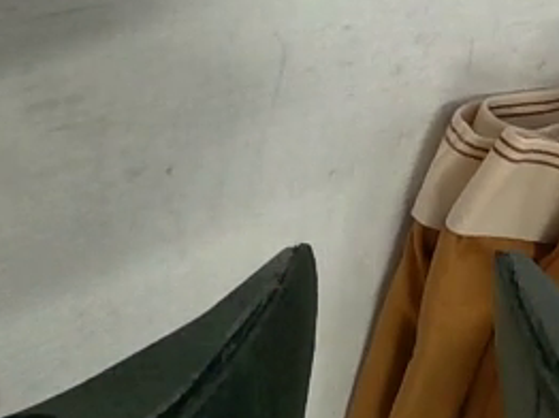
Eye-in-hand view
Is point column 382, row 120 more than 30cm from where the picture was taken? no
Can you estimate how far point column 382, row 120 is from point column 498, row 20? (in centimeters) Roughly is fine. It's about 5cm.
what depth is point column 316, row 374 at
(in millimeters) Roughly 293mm from the viewpoint.
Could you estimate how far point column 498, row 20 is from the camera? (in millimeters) I'd estimate 250mm.
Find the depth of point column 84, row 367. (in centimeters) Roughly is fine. Depth: 24cm.
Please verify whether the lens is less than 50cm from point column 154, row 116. yes
